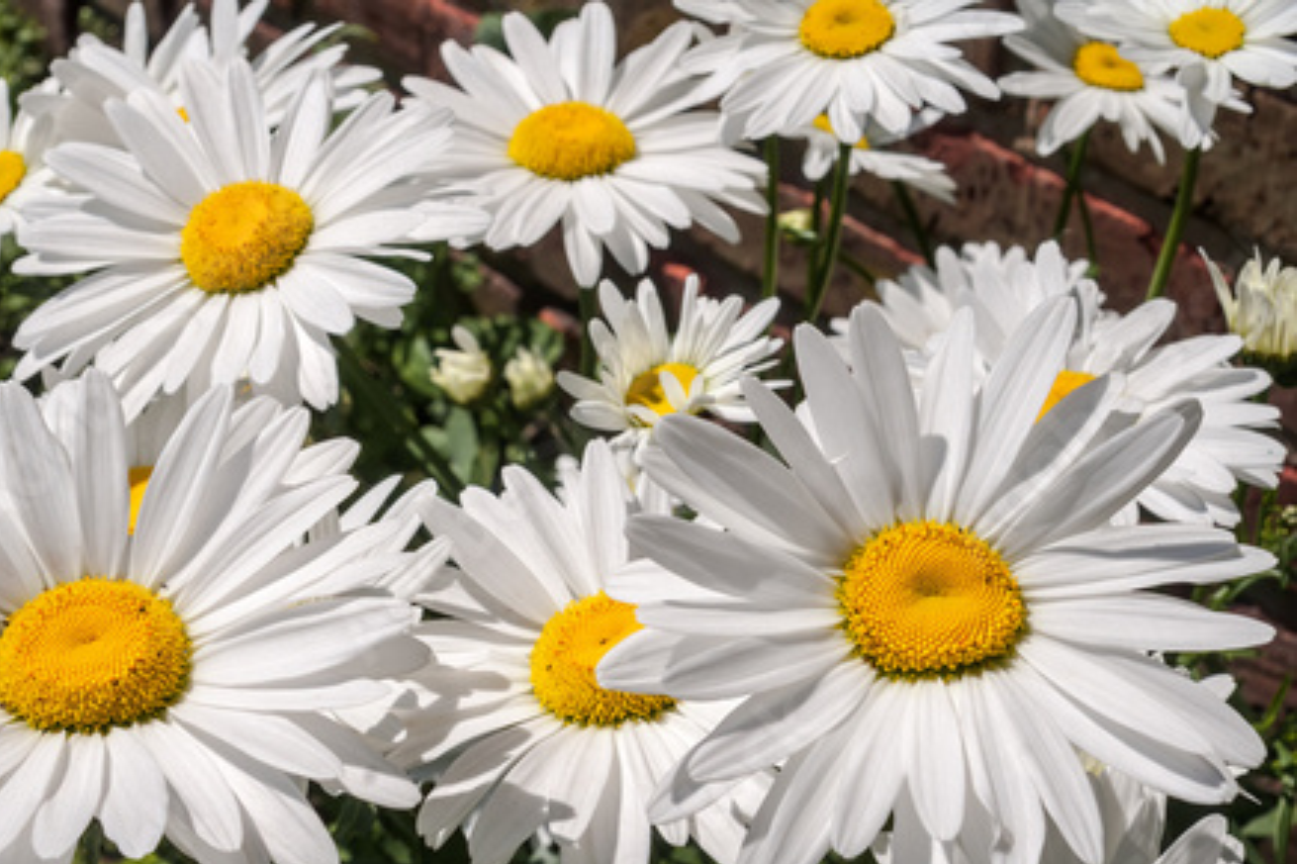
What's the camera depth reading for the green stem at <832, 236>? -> roughly 0.482 m
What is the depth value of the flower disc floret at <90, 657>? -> roughly 0.354 m
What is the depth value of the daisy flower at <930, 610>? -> roughly 0.341 m
